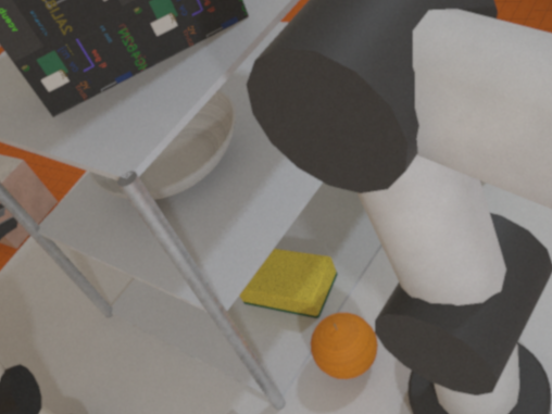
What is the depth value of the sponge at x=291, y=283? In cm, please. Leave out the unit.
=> 77.3
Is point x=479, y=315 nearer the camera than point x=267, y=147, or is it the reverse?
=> point x=479, y=315
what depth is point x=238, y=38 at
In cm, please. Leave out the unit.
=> 54.3
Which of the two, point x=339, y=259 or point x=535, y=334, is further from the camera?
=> point x=339, y=259
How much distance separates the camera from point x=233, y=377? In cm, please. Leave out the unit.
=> 74.9
